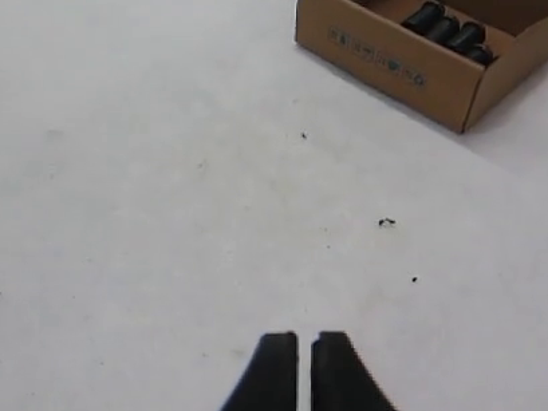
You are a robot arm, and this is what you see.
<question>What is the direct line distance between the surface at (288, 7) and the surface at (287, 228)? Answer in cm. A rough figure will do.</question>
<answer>25 cm</answer>
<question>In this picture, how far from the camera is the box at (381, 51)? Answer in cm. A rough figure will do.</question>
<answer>45 cm</answer>
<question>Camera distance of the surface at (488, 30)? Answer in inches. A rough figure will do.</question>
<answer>21 in</answer>
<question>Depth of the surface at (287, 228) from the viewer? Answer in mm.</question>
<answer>367 mm</answer>
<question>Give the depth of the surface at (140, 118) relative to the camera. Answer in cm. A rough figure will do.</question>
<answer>43 cm</answer>
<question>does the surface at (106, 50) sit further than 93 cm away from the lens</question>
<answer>No</answer>
